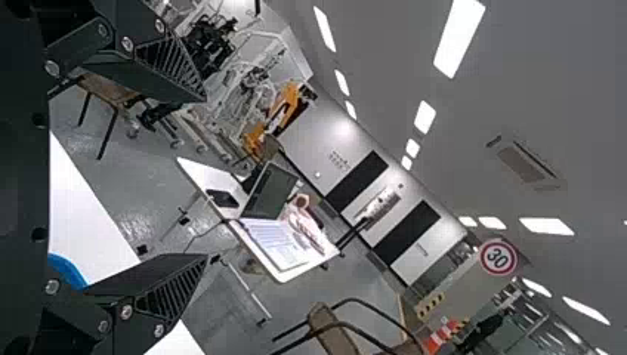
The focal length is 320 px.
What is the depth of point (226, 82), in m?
5.007
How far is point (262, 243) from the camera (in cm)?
110.3
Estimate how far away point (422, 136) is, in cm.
609.2
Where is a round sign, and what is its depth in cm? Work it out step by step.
Pixel: (499, 256)
Opposite edges: (481, 258), (516, 258)
Size in the image = 516 - 481 = 35 px
Real size ~ 45.7 cm
Depth = focal length * real size / size in the image = 320 * 45.7 / 35 = 417.8 cm
